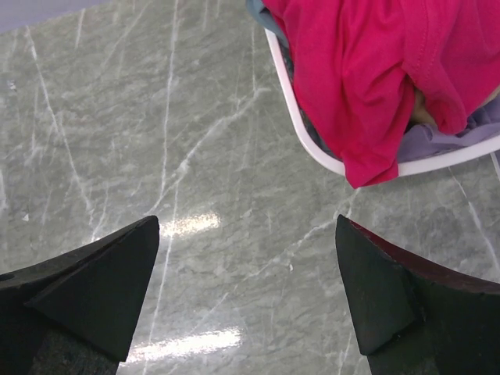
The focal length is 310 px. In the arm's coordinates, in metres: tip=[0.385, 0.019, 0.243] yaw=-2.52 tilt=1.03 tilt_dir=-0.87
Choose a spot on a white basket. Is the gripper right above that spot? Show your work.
White basket: at (481, 148)
Going straight down, the gripper lands at: (278, 228)
Offset right in the image ≈ 0.192 m
Offset up in the image ≈ 0.070 m
Image right, in the arm's axes = (cos(yaw), sin(yaw)) = (cos(-2.52), sin(-2.52)) = (-0.813, -0.582)
Image up, in the arm's axes = (-sin(yaw), cos(yaw)) = (0.582, -0.813)
Move = offset right × image right + offset up × image up = 0.192 × (-0.813, -0.582) + 0.070 × (0.582, -0.813) = (-0.115, -0.169) m
Goal = tip + move = (0.385, 0.019) + (-0.115, -0.169) = (0.270, -0.150) m
Length of the move = √((-0.115)² + (-0.169)²) = 0.204 m
Lined up (within 0.02 m)? 0.204 ≥ 0.02, so no
